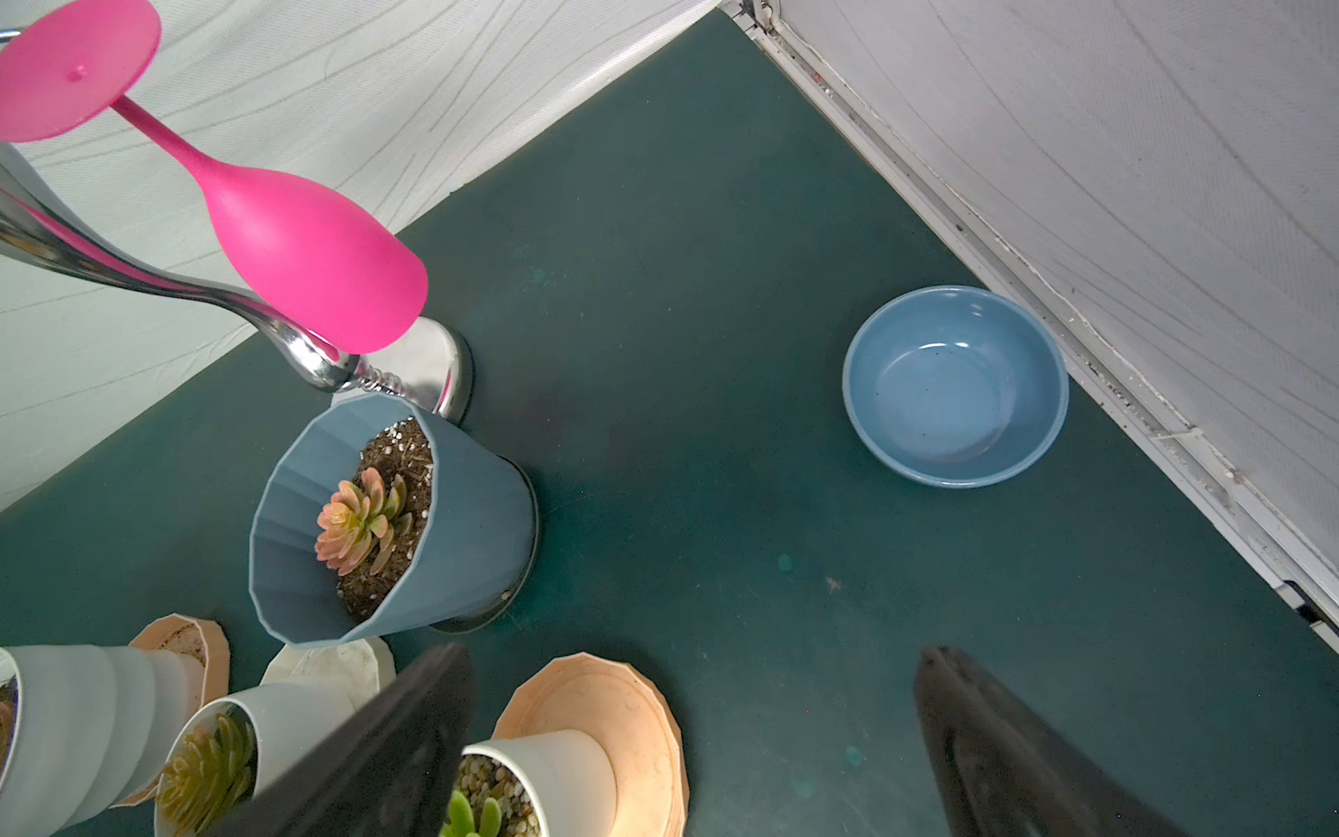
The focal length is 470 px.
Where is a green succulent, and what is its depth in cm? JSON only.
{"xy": [206, 780], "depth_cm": 29.7}
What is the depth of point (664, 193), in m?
0.447
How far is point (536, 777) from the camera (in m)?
0.238
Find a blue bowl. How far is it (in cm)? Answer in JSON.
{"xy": [955, 381], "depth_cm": 31.1}
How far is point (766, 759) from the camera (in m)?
0.284
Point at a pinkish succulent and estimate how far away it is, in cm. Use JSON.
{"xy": [360, 521], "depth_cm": 29.1}
